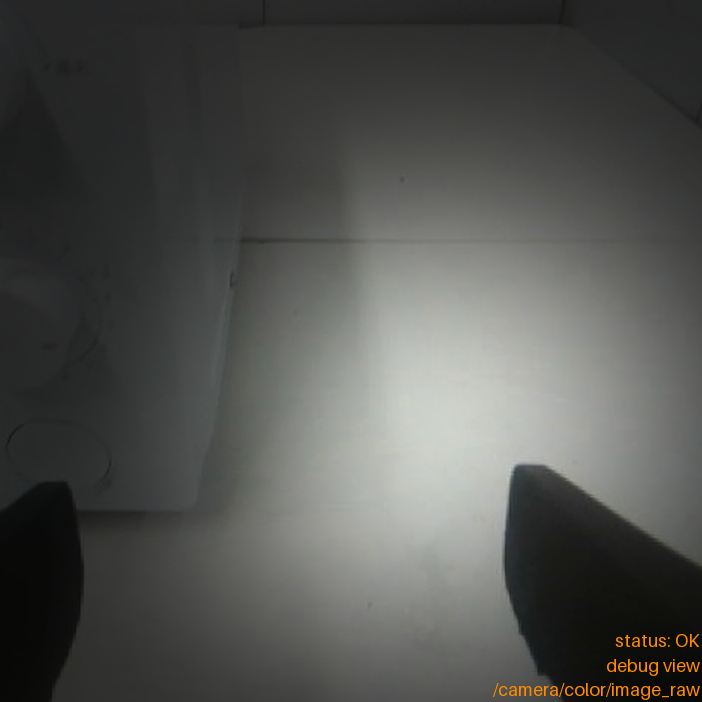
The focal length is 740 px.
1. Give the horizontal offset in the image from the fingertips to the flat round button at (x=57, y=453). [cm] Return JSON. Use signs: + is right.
{"right_cm": -7.4}
